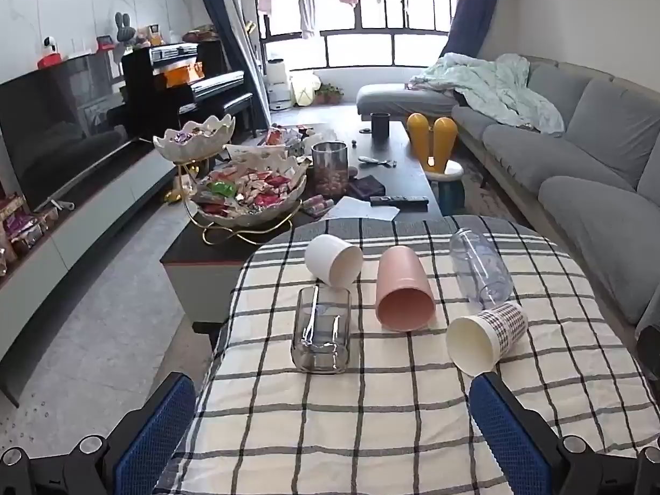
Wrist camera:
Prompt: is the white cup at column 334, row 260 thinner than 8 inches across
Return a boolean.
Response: true

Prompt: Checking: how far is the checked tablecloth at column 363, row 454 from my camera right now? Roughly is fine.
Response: 30 centimetres

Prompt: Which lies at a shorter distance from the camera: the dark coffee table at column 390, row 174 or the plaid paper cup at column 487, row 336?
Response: the plaid paper cup

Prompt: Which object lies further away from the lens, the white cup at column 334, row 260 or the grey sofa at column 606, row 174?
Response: the grey sofa

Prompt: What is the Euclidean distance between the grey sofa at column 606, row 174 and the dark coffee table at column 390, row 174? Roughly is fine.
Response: 110 centimetres

